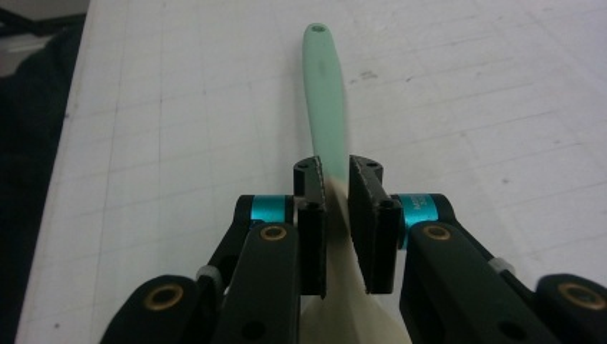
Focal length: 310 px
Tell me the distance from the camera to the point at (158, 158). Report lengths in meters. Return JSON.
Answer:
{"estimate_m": 0.153}
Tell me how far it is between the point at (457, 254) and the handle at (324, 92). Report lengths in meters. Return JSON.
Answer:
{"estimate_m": 0.112}
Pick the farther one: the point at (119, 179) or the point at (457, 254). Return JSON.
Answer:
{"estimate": "point at (119, 179)"}
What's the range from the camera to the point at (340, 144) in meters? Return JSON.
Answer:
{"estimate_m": 0.137}
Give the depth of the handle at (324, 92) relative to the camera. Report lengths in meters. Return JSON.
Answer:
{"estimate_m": 0.156}
